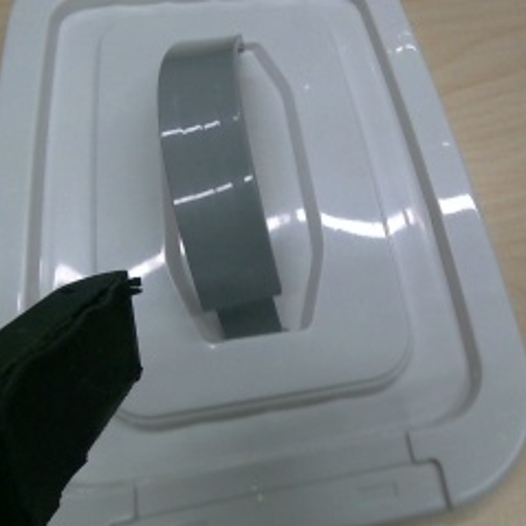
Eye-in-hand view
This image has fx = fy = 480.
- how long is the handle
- 9.5 centimeters
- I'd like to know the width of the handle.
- 2.4 centimeters
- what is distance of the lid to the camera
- 17.5 centimeters
